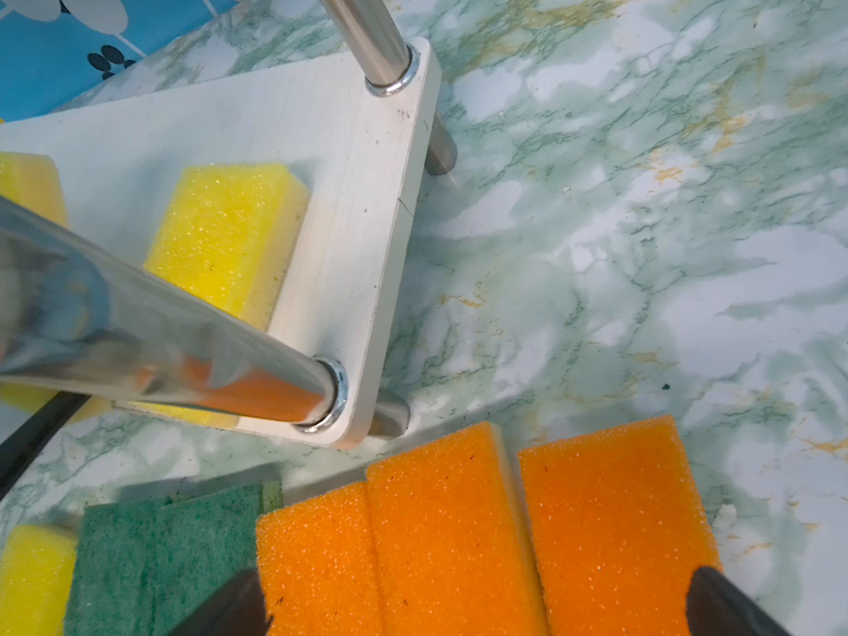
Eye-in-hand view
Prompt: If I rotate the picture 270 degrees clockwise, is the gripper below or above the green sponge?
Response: above

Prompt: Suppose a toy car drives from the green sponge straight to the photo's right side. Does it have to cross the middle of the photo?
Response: yes

